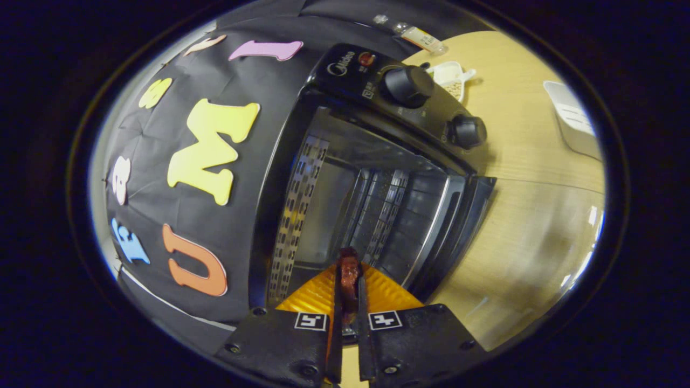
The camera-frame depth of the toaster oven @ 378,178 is 265 millimetres.
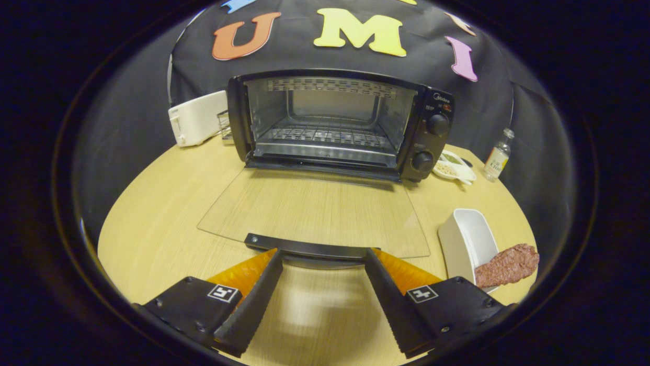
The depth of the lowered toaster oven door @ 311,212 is 230 millimetres.
